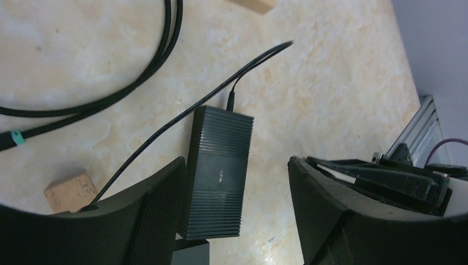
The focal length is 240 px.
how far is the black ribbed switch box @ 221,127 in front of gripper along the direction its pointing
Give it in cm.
9.2 cm

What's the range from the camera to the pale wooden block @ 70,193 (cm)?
18.4 cm

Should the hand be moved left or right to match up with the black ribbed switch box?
left

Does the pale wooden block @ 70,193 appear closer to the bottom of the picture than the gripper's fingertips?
yes

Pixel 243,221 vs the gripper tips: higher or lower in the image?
lower

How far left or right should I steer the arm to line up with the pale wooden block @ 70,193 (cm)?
13.0 cm left

